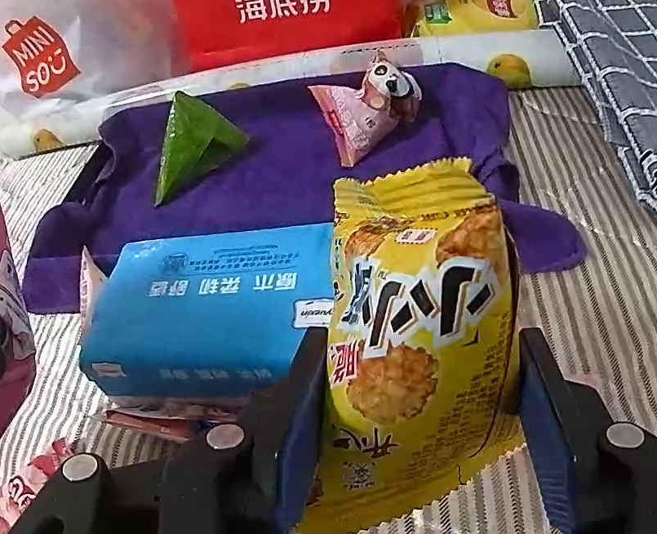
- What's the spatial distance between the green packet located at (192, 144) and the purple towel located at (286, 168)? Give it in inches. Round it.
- Around 3in
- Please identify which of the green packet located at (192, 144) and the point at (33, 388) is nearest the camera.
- The point at (33, 388)
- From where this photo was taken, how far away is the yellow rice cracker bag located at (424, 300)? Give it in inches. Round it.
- Around 3in
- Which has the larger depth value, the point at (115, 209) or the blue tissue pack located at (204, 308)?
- The point at (115, 209)
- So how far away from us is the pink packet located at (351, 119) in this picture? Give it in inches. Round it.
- Around 14in
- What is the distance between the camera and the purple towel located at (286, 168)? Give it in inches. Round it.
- Around 15in
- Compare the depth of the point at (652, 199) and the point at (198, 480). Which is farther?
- The point at (652, 199)
